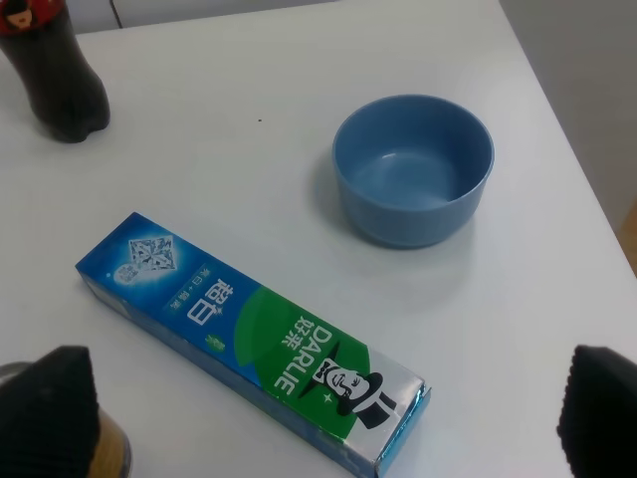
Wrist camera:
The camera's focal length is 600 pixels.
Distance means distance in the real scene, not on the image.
Input: What is the Euclidean distance between the point at (460, 254) and the point at (568, 280)? Spell it out.
Output: seven centimetres
Input: How much distance separates the camera from the point at (460, 254)? Spell it out.
Output: forty-four centimetres
Input: How much depth separates the point at (460, 411) from the point at (393, 119)? Spell it out.
Output: ten centimetres
Input: Less than 37 centimetres from the camera: is that where the point at (133, 40) is? Return a boolean.
Output: false
Input: how far apart the point at (506, 378) and the point at (133, 40)
Spell it out.
Output: forty-eight centimetres
Input: Depth estimate for the point at (106, 391), please. Spell it out.
Output: thirty-nine centimetres
